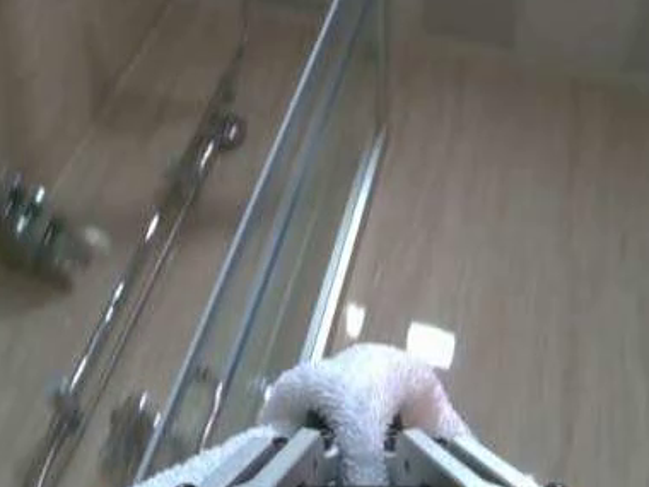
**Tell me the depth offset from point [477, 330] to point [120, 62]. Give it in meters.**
0.48 metres farther.

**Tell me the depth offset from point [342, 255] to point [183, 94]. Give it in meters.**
0.37 metres farther.

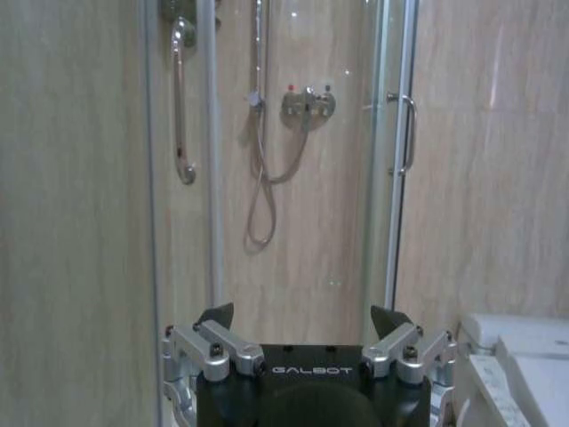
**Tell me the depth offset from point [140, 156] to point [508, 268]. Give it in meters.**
0.73 metres farther.

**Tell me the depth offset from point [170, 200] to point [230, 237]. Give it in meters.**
0.76 metres farther.

